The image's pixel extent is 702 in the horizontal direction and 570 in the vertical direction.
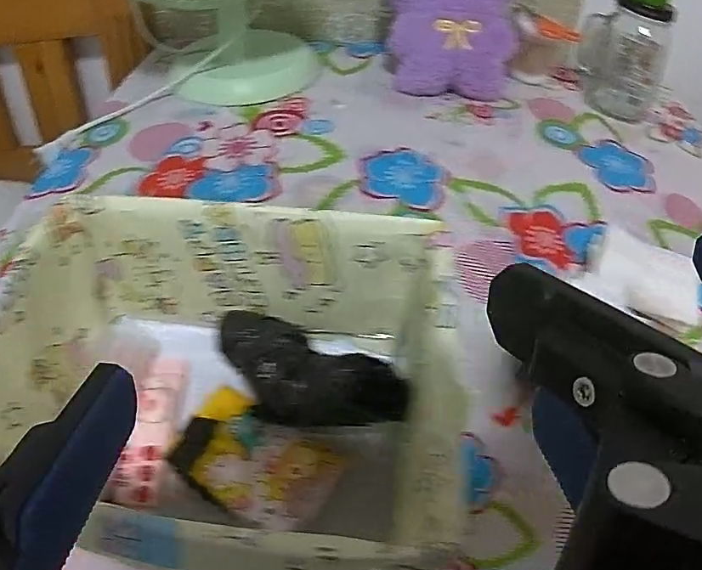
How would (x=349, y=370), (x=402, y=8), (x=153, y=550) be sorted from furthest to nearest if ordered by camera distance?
(x=402, y=8), (x=349, y=370), (x=153, y=550)

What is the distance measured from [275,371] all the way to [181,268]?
74 mm

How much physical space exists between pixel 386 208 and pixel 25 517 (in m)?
0.35

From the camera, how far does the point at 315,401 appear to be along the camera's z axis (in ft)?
0.71

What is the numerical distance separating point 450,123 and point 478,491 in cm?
35.7

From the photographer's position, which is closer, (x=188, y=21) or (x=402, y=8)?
(x=402, y=8)

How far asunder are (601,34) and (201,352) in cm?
52.0

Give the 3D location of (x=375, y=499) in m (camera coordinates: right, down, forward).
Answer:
(0.012, 0.104, 0.239)

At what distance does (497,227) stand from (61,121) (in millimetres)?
671

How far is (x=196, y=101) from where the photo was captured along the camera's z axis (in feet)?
1.64

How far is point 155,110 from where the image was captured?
48.6cm

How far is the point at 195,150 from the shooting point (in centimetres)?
43.9

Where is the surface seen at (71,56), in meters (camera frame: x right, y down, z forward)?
(-0.404, -0.321, 0.624)

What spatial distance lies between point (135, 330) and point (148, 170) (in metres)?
0.18

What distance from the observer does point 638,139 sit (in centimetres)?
49.3

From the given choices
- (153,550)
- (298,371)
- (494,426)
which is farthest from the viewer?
(494,426)

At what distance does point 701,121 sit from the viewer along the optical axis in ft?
2.13

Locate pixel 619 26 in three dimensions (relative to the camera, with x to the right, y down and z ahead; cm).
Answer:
(29.2, -26.6, 45.7)

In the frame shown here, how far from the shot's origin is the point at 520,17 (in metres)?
0.53

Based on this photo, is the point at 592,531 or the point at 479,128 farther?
the point at 479,128

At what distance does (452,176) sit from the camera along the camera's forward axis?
0.43 m

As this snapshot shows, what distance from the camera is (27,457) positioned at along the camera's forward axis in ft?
0.25

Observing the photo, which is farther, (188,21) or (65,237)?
(188,21)
